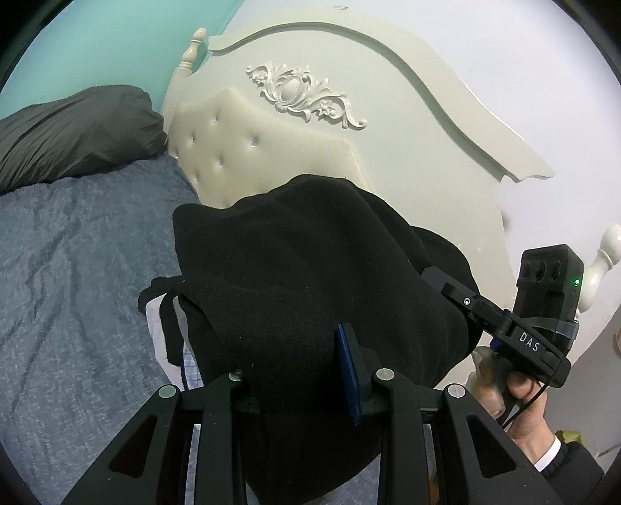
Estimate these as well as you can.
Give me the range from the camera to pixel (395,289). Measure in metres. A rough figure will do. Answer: 0.14
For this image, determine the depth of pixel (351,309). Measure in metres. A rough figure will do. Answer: 0.13
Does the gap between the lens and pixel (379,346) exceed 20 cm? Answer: no
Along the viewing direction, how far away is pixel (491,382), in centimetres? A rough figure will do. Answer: 16
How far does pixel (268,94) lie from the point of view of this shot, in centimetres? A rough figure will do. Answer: 45
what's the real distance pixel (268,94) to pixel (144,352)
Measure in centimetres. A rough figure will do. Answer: 58
